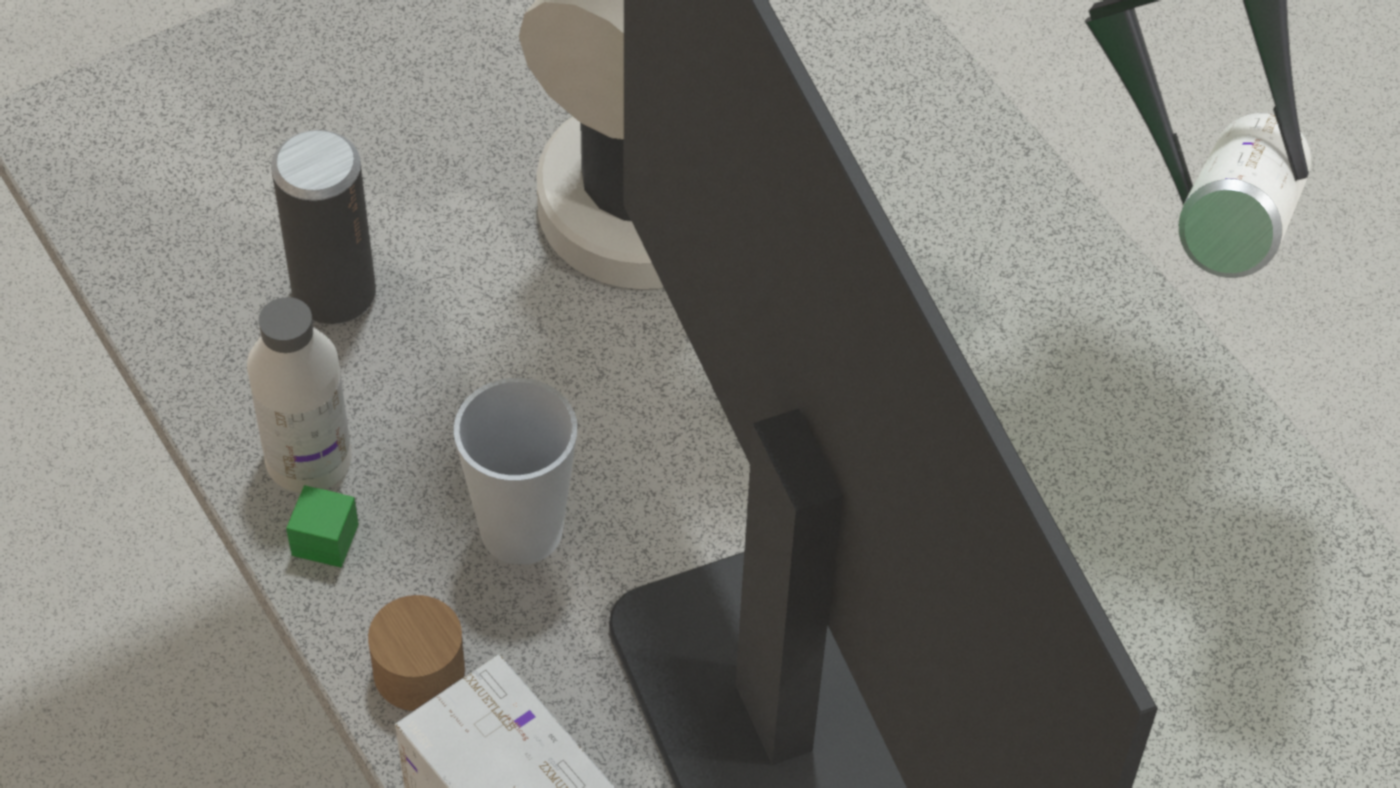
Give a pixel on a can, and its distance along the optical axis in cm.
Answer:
(324, 225), 168.6 cm

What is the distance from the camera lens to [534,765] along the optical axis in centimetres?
151.4

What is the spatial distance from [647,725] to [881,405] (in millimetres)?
405

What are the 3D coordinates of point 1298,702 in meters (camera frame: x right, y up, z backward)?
(0.347, -0.179, -1.636)

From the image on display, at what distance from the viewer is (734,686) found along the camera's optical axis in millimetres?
1623

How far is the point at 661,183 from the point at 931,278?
31.5 centimetres

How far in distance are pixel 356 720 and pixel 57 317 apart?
1.048m

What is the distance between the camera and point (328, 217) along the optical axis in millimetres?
1681

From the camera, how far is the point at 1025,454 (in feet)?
5.675

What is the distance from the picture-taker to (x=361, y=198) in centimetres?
169.6

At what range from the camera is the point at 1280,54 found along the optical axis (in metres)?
1.464

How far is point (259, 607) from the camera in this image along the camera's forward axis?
7.844 feet

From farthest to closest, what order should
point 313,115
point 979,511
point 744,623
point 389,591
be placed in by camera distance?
point 313,115 > point 389,591 > point 744,623 > point 979,511

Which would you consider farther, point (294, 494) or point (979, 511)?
point (294, 494)

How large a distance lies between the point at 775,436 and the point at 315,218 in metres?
0.408

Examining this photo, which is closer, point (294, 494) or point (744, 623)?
point (744, 623)

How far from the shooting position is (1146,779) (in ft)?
5.268

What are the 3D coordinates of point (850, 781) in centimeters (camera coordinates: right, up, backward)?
(8.5, -21.8, -159.0)
